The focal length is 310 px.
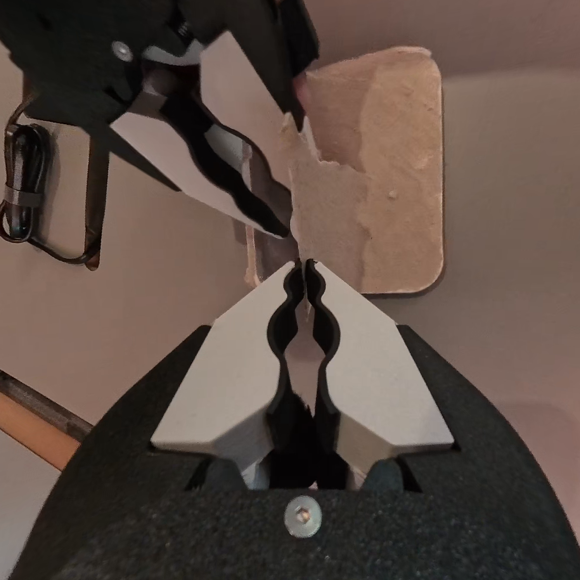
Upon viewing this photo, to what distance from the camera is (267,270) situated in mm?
218

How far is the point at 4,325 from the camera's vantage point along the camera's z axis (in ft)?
1.196

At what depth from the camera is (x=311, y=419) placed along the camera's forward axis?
0.216 meters

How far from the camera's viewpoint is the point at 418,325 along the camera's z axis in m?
0.180

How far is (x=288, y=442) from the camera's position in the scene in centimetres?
22.0

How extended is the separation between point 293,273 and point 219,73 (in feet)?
0.248

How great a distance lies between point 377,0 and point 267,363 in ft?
0.676

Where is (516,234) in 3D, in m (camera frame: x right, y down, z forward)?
(0.117, -0.028, 0.155)

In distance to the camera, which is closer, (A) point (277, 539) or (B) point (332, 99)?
(A) point (277, 539)

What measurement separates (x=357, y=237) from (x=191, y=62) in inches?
4.33

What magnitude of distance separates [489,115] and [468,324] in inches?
4.28

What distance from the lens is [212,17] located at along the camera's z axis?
10.2cm

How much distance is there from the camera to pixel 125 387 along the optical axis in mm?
293

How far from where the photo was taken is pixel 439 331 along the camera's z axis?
175 mm

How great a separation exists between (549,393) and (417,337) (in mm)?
125

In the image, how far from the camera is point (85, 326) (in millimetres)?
308

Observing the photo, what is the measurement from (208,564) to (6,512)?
0.478 metres

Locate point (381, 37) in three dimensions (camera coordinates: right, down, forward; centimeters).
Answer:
(5.1, -13.9, 17.4)

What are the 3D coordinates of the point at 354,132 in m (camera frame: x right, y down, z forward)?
(0.037, -0.088, 0.177)
